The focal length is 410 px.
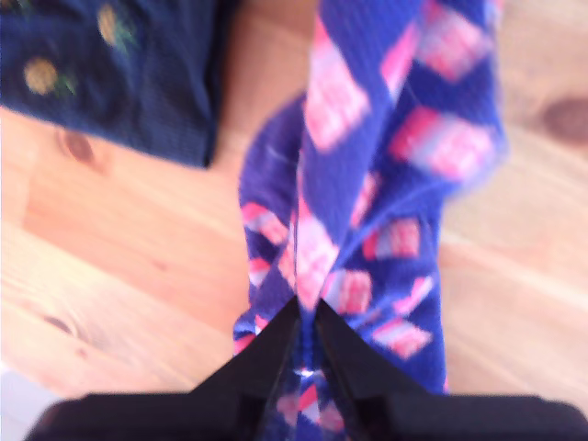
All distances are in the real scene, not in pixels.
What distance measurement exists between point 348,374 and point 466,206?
0.358ft

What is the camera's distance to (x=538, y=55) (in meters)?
0.15

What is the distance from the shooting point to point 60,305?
0.22 m

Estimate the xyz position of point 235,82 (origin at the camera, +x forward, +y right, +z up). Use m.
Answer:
(0.177, -0.027, 0.060)

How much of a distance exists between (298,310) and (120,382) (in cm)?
15.7

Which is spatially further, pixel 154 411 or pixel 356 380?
pixel 356 380

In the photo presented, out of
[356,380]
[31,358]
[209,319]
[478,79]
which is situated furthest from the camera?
[31,358]

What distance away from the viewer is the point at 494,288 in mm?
174

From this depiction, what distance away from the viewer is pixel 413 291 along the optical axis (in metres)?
0.17

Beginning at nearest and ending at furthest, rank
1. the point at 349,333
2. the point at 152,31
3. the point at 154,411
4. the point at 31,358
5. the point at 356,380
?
1. the point at 154,411
2. the point at 356,380
3. the point at 349,333
4. the point at 152,31
5. the point at 31,358

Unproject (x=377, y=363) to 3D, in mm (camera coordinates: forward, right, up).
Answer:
(89, 16, -30)

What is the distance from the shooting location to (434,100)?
0.15 metres

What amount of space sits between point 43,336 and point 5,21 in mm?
159

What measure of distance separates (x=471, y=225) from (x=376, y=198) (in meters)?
0.04

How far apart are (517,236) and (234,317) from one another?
0.428 feet

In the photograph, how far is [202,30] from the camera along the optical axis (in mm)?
161

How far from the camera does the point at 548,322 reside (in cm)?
17.2

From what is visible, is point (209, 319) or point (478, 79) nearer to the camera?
point (478, 79)

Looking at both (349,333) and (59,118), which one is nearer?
(349,333)

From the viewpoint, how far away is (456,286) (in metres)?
0.18

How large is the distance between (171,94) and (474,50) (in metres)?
0.12

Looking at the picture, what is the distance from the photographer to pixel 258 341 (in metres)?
0.10

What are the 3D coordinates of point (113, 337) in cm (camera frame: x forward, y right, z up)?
(22.0, -9.8, -6.0)
